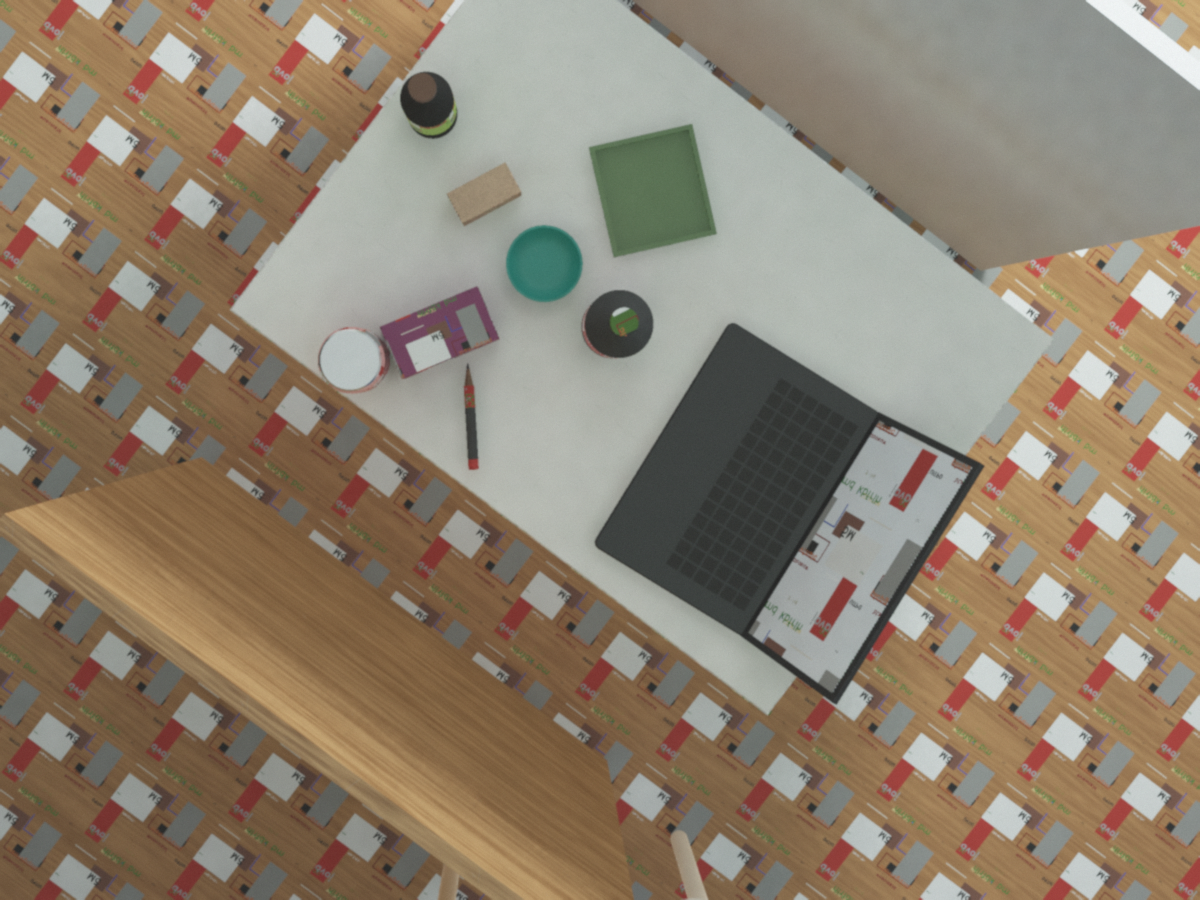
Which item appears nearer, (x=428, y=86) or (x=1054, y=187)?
(x=428, y=86)

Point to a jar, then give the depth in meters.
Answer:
(353, 360), 2.273 meters

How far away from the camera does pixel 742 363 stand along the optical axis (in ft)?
7.829

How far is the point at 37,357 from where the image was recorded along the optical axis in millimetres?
3228

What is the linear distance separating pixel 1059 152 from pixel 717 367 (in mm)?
473

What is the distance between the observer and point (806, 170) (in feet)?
7.844

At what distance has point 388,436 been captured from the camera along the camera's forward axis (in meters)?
3.254

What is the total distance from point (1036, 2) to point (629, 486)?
77.7 cm

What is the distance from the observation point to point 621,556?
7.846 feet

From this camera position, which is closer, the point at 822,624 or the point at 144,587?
the point at 144,587

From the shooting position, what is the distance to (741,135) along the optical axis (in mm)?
2386

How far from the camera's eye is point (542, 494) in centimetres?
239.7

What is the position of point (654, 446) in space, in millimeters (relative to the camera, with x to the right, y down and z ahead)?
(66, -4, 2387)

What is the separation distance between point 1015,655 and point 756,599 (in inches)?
41.34

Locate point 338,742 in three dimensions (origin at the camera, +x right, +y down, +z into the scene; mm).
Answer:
(-280, 314, 2124)

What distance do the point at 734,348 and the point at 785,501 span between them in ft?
0.639

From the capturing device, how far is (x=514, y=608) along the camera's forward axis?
3274 millimetres

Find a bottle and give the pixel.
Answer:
(429, 104)

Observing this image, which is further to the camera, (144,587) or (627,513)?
(627,513)
